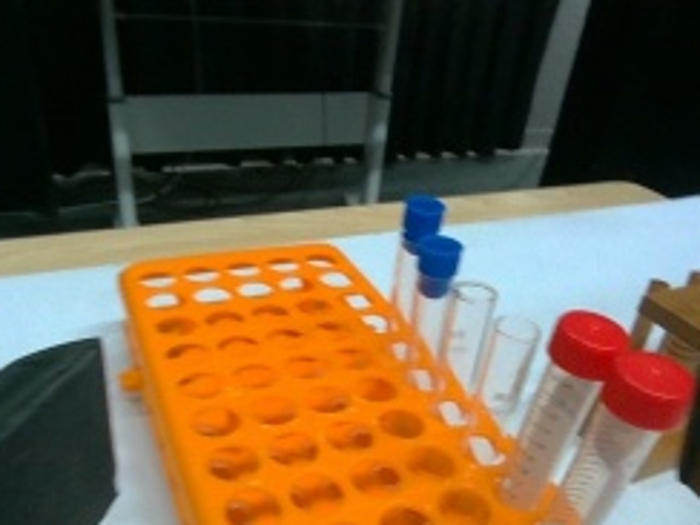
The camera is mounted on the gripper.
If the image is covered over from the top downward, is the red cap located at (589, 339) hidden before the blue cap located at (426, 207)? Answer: No
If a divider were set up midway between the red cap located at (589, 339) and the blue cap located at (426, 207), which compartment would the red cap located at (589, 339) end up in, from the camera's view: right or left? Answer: Right
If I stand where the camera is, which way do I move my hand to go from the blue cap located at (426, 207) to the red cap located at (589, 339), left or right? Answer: Right
